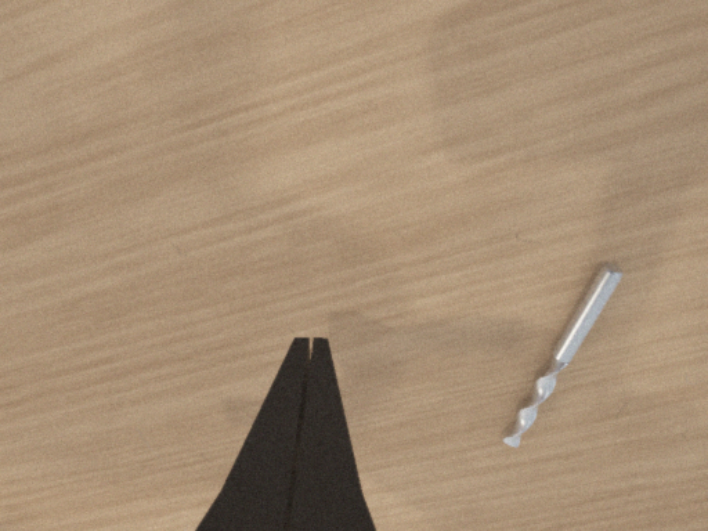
point (302, 10) depth from viewpoint: 0.098 m.
point (661, 394) to point (302, 10) dist: 0.132 m.
point (473, 238) camera distance: 0.124 m.
